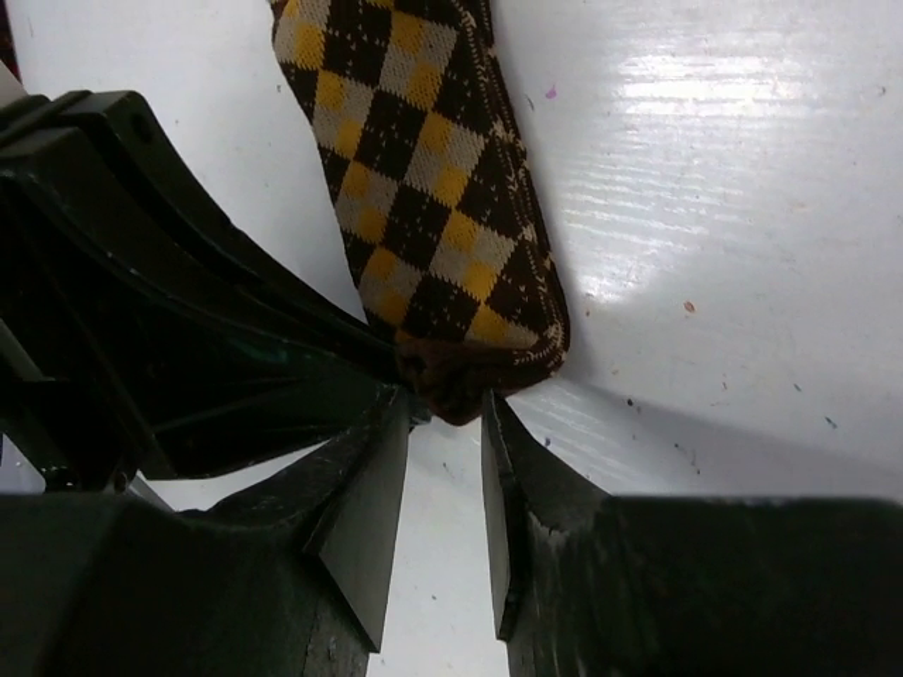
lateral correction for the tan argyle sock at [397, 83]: Left
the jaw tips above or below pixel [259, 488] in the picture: Above
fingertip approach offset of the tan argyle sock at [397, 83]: 84 mm
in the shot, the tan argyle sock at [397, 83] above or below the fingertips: Above
